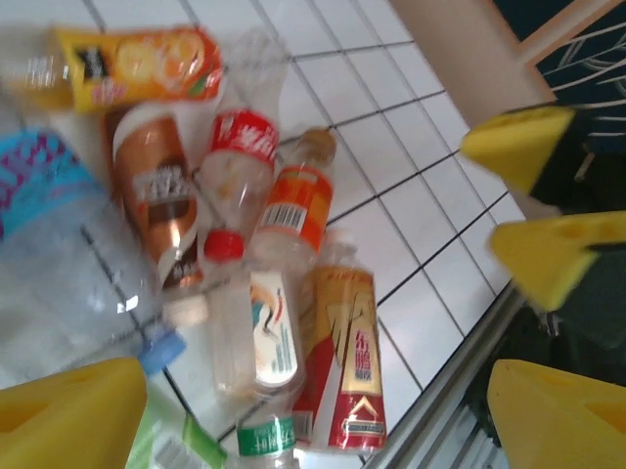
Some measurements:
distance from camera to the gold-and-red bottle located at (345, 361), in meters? 0.286 m
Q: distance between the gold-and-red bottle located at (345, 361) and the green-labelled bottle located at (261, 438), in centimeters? 7.8 cm
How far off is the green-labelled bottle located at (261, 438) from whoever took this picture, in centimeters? 25.4 cm
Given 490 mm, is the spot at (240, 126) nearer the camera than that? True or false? true
